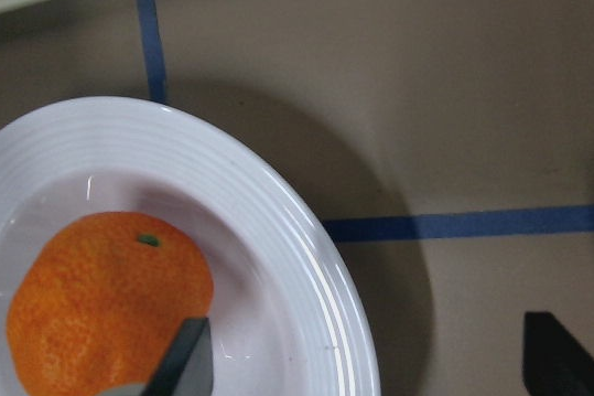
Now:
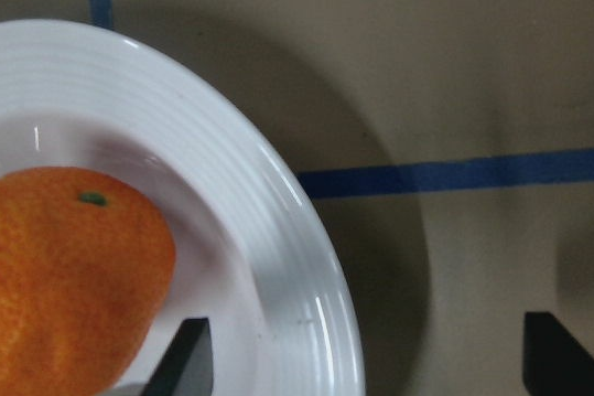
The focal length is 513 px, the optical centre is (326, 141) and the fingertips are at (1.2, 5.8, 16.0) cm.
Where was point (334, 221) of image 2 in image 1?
[353, 260]
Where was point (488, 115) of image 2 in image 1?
[480, 177]
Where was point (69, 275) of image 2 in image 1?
[127, 303]
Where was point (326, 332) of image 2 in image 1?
[349, 357]
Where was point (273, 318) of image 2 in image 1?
[304, 344]
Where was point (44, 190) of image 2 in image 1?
[111, 232]
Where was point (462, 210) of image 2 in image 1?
[460, 254]
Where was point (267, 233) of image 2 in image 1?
[298, 272]
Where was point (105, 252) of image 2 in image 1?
[156, 285]
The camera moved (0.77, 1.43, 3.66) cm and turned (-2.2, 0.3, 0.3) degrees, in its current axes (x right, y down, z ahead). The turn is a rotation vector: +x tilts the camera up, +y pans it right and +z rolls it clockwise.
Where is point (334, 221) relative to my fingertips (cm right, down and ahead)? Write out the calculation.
Same point in image 1: (353, 260)
Lens distortion: small, but the shift is too small to rely on once the turn is undone
Depth by eye ≈ 18.1 cm
Right of the camera = (x - centre x) × depth / focal length = (334 - 326) × 18.1 / 513 = 0.3 cm
Down from the camera = (y - centre y) × depth / focal length = (221 - 141) × 18.1 / 513 = 2.8 cm
Offset = (right, down, depth) - fingertips = (0.3, 2.8, 18.1) - (1.2, 5.8, 16.0) = (-0.9, -3.0, 2.1) cm
If I closed now, would that point be between the fingertips? no
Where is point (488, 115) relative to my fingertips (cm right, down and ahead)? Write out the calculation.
Same point in image 1: (480, 177)
Lens distortion: small
Without the rotation = (480, 177) rotated by (2.2, -0.3, -0.3) degrees = (477, 156)
Disparity in y = 156 - 115 = 41 px
Pixels from centre = 156 - 141 = 15 px
Depth = (focal length × move down - pixels from centre × move ahead) / disparity = (513 × 1.43 - 15 × 3.66) / 41 = (733.59 - 54.9) / 41 = 678.69 / 41 = 16.6 cm
Right of the camera = (x - centre x) × depth / focal length = (488 - 326) × 16.6 / 513 = 5.2 cm
Down from the camera = (y - centre y) × depth / focal length = (115 - 141) × 16.6 / 513 = -0.8 cm
Offset = (right, down, depth) - fingertips = (5.2, -0.8, 16.6) - (1.2, 5.8, 16.0) = (4.0, -6.6, 0.6) cm
If I closed now, would that point be between the fingertips? no
